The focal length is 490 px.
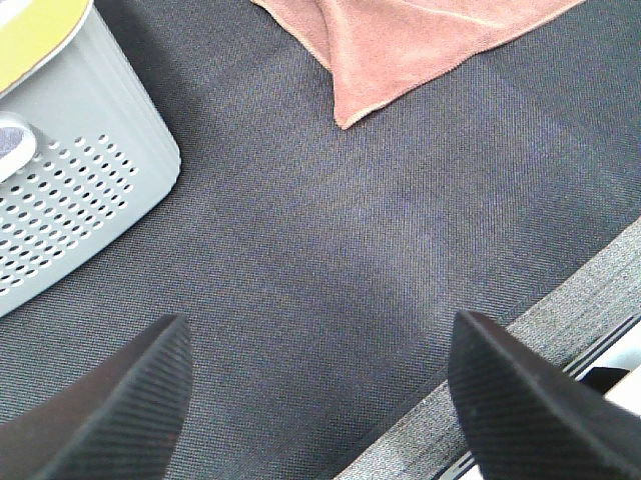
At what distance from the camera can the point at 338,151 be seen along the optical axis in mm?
379

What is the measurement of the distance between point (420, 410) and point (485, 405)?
0.219m

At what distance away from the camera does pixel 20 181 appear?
269 millimetres

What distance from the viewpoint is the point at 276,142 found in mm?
388

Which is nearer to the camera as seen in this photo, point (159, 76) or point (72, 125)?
point (72, 125)

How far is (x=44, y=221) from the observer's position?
0.988ft

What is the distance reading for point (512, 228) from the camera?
34.1cm

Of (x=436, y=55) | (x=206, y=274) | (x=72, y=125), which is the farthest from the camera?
(x=436, y=55)

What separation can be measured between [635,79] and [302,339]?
1.032 ft

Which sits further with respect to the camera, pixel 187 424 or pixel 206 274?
pixel 206 274

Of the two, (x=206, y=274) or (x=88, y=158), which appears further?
(x=206, y=274)

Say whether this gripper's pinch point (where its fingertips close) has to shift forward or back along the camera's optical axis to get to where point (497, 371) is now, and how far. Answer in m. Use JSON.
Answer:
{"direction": "back", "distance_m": 0.026}

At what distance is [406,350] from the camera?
317mm

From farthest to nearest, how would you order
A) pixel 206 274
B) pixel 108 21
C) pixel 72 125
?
pixel 108 21 > pixel 206 274 > pixel 72 125

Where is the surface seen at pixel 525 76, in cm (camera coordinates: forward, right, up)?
(38.7, 16.0, 11.0)

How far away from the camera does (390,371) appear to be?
12.35 inches

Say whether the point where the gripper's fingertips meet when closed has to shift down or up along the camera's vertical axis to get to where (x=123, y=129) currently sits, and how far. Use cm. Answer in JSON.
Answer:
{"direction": "up", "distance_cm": 8.5}

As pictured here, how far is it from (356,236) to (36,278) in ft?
0.716

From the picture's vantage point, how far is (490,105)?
380 millimetres

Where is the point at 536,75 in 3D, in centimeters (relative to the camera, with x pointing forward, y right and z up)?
(38.6, 16.8, 11.1)

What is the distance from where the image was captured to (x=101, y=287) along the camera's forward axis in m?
0.356

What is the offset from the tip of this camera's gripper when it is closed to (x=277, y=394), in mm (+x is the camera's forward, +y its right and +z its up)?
(194, -26, -81)

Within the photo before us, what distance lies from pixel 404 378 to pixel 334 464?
0.066 meters

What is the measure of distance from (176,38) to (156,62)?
0.097ft

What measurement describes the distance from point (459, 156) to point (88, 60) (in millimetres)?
250

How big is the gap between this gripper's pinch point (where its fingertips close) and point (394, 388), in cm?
20.8

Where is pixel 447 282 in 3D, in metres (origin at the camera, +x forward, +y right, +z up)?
(0.332, 0.086, -0.043)
